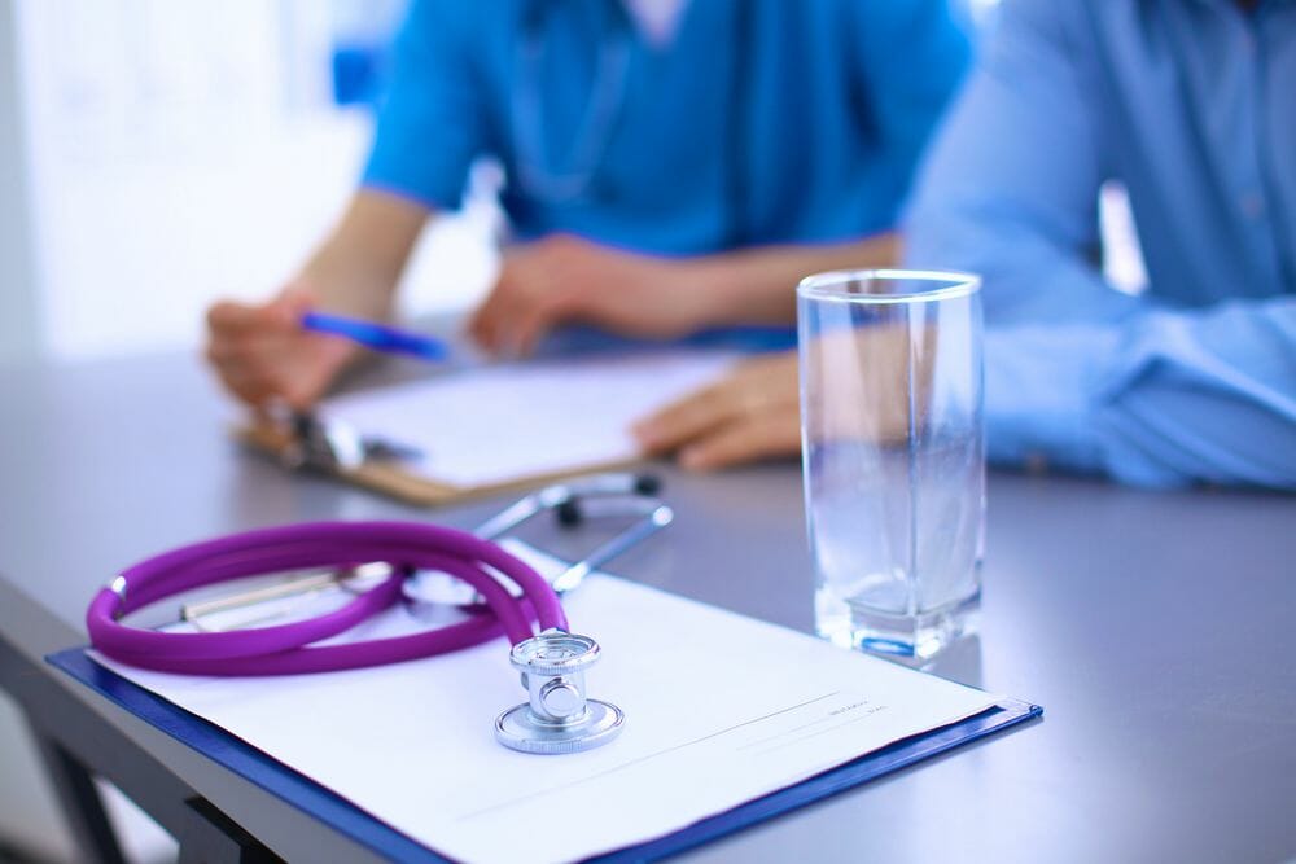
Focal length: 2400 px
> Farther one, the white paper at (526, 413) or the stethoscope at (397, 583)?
the white paper
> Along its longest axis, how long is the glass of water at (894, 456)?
~14.0 centimeters
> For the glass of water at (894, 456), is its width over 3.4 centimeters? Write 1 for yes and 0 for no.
1
